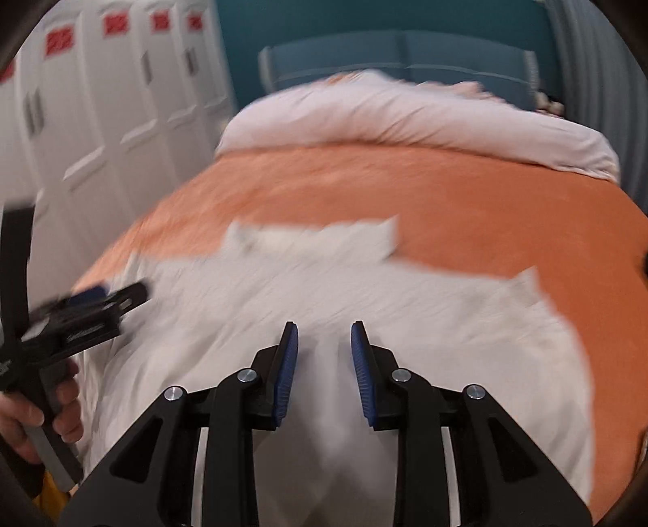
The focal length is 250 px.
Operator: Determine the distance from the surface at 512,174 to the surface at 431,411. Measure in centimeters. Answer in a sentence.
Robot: The distance separating the surface at 512,174 and the surface at 431,411 is roughly 67.1 cm.
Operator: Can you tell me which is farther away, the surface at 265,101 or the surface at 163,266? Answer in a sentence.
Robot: Comparing the surface at 163,266 and the surface at 265,101, the more distant object is the surface at 265,101.
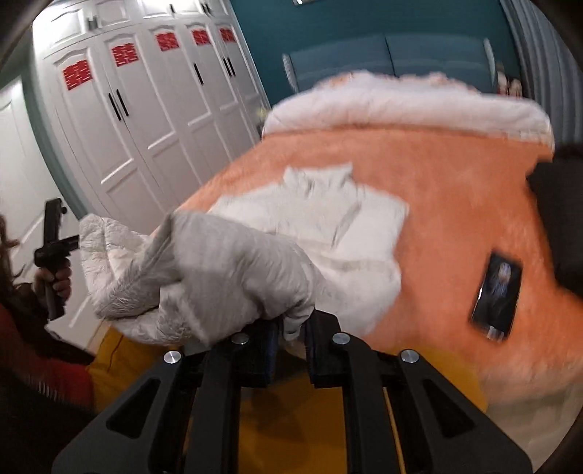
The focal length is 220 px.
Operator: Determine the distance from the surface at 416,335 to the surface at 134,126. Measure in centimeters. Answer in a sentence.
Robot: The distance separating the surface at 416,335 and the surface at 134,126 is roughly 168.1 cm.
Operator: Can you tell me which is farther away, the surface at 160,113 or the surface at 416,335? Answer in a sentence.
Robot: Comparing the surface at 416,335 and the surface at 160,113, the more distant object is the surface at 160,113.
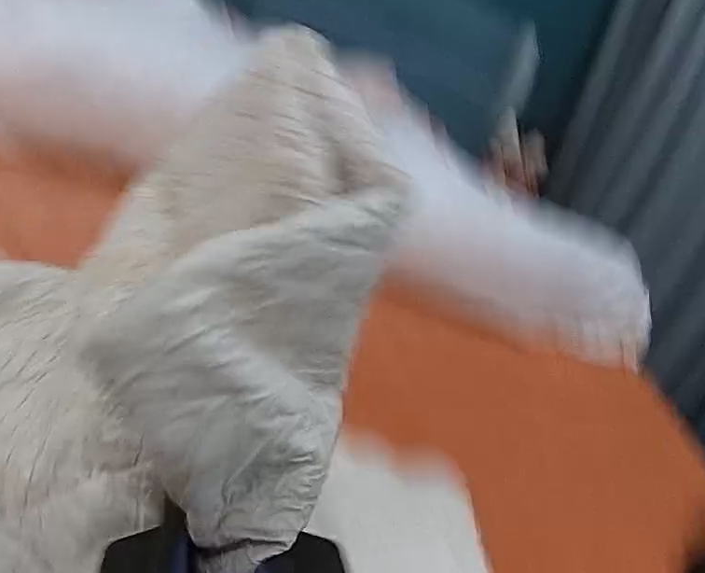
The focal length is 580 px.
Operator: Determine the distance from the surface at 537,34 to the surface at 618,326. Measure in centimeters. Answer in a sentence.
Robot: The distance separating the surface at 537,34 and the surface at 618,326 is roughly 123.6 cm.
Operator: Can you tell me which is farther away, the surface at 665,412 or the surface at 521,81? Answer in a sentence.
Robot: Comparing the surface at 521,81 and the surface at 665,412, the more distant object is the surface at 521,81.
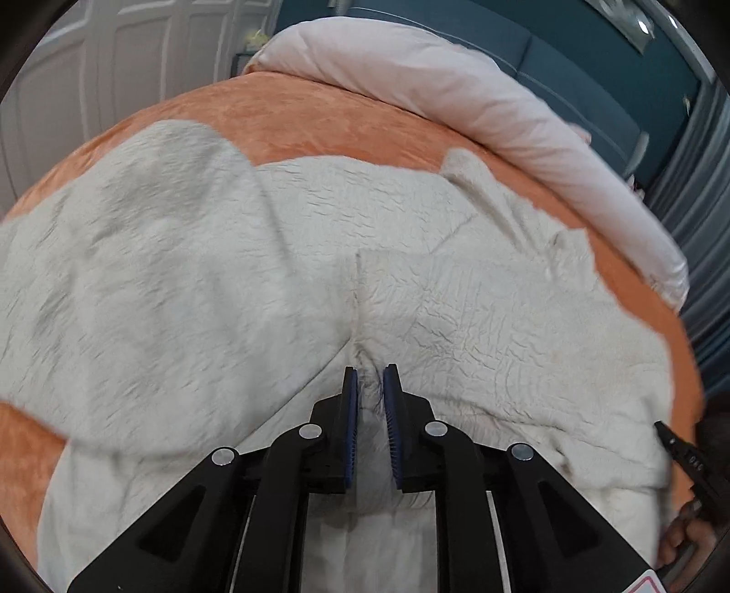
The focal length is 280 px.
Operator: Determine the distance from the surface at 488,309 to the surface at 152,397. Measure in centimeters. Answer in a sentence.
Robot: The distance separating the surface at 488,309 and the surface at 152,397 is roughly 17.9 cm.
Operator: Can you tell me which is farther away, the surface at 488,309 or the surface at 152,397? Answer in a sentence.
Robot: Comparing the surface at 152,397 and the surface at 488,309, the more distant object is the surface at 488,309.
